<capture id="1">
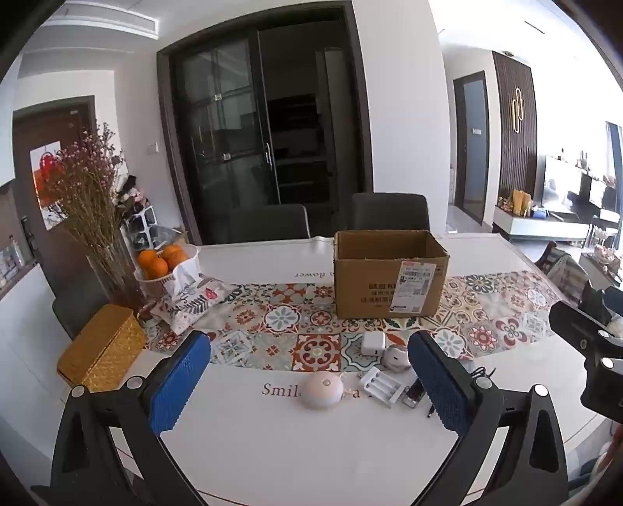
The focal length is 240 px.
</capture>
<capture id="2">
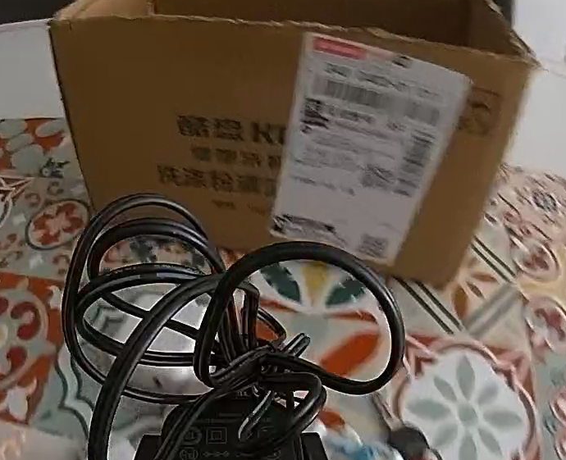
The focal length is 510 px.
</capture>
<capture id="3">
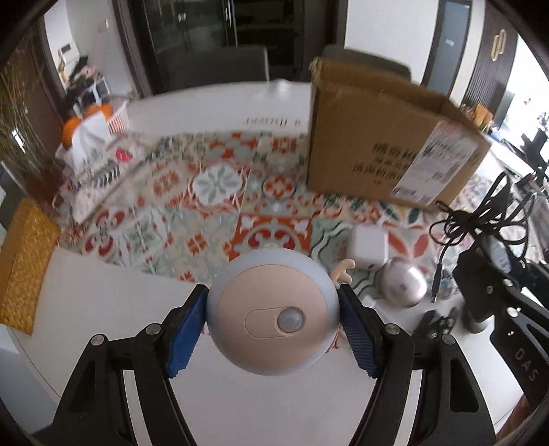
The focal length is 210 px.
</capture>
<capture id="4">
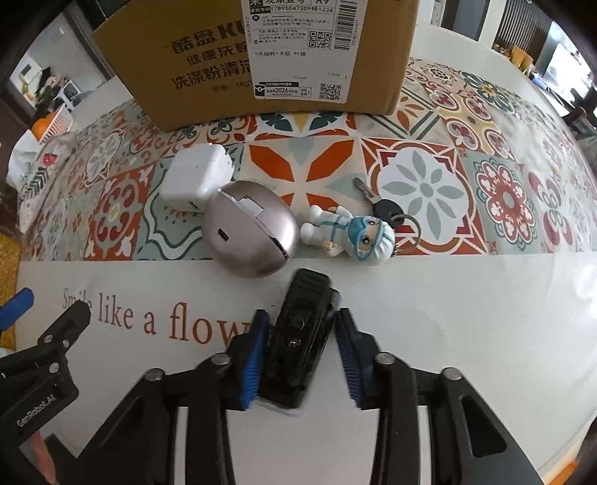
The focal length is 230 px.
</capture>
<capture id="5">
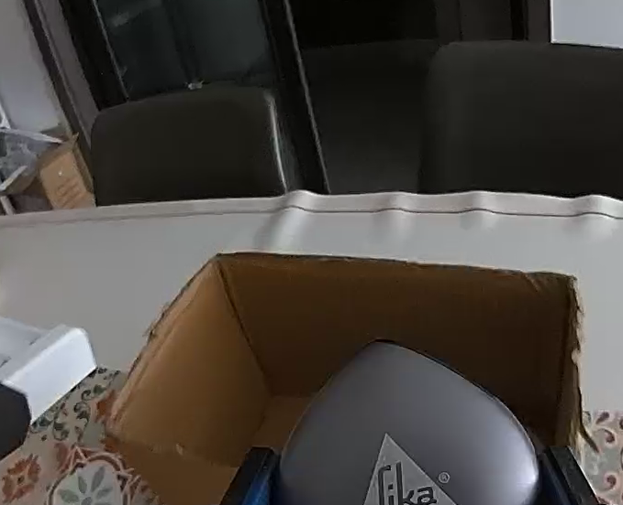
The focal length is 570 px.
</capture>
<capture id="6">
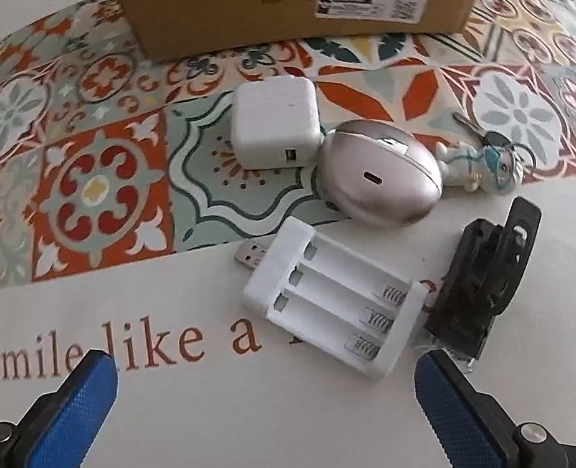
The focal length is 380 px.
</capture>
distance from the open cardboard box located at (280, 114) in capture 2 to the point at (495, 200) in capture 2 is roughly 8.7 in
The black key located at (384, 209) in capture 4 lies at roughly 5.4 in from the camera.
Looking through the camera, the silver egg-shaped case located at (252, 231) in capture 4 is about 4.5 in away.
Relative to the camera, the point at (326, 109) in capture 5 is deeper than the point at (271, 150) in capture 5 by 78.7 in.
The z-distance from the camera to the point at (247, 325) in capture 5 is 15.8 in.
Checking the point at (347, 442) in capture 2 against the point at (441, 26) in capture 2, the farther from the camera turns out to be the point at (441, 26) in capture 2.
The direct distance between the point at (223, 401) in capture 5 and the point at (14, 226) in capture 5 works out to 27.4 in.
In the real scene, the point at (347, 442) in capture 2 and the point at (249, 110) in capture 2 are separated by 6.3 in, point to point.
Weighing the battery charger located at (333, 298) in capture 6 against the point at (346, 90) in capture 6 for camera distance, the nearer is the battery charger located at (333, 298) in capture 6.
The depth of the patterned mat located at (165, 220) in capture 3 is 10.7 in.
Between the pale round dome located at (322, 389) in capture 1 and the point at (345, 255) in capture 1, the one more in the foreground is the pale round dome located at (322, 389) in capture 1.
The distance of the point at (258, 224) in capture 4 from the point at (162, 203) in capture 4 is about 4.3 in.
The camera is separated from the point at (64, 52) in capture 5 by 68.4 in.
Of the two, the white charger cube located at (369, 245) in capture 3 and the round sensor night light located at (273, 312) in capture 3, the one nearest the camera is the round sensor night light.
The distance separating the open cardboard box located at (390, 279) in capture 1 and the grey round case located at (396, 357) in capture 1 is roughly 5.9 in.
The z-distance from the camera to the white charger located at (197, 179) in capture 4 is 5.1 in.
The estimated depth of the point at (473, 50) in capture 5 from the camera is 29.1 in.
